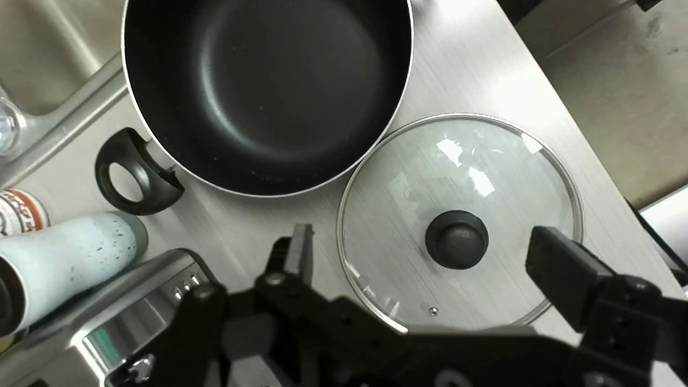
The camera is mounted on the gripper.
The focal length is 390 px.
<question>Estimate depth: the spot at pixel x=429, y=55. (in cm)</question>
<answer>40.1</answer>
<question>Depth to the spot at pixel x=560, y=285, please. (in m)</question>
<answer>0.138</answer>
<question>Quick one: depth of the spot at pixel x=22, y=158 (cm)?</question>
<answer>49.9</answer>
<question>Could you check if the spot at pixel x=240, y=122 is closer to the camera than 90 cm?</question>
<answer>yep</answer>
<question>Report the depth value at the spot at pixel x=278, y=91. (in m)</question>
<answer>0.435</answer>
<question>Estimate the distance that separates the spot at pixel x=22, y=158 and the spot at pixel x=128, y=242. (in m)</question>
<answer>0.186</answer>
